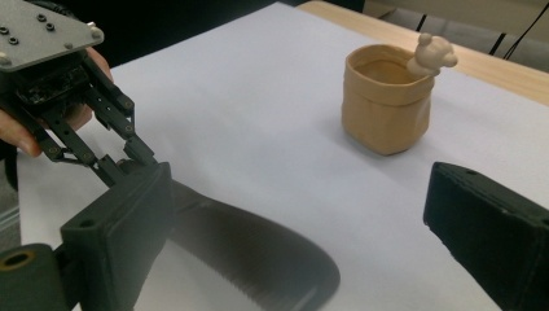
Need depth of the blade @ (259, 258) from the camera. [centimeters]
21.9cm
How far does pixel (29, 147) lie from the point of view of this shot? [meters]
0.202m
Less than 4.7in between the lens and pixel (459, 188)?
Yes
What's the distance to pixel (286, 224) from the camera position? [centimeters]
23.6cm
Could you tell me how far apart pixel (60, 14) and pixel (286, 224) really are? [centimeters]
21.6cm
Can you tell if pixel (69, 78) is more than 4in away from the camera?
Yes
